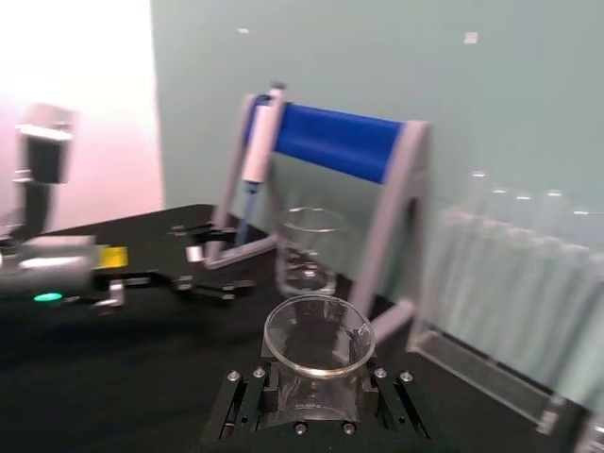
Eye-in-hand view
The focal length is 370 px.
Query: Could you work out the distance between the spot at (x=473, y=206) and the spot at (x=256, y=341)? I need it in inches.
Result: 11.5in
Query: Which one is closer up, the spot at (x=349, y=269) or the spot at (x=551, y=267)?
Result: the spot at (x=551, y=267)
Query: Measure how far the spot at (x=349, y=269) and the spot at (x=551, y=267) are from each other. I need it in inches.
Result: 11.4in
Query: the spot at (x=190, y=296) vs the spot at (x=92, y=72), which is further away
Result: the spot at (x=92, y=72)
